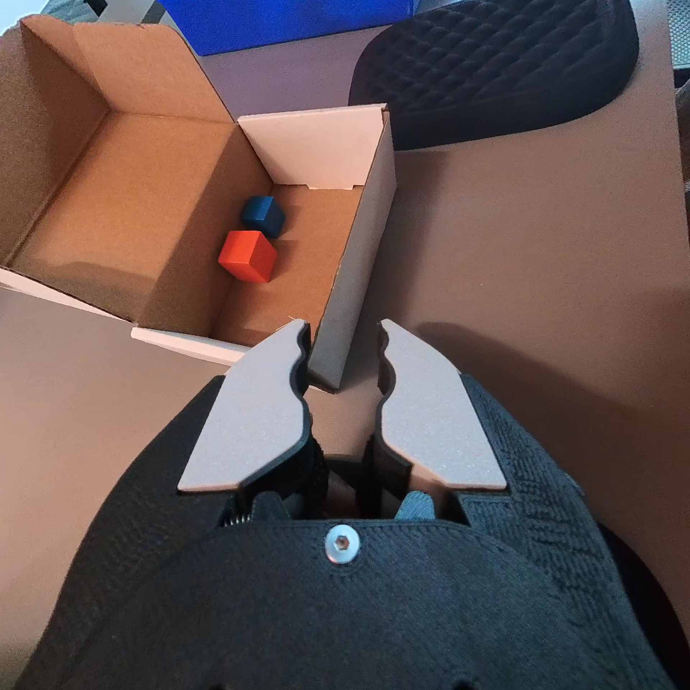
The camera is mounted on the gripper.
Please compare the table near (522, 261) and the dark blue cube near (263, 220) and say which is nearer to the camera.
the table

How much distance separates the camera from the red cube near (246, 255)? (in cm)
about 18.7 centimetres

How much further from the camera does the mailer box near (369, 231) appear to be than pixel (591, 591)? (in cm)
about 11.9 centimetres

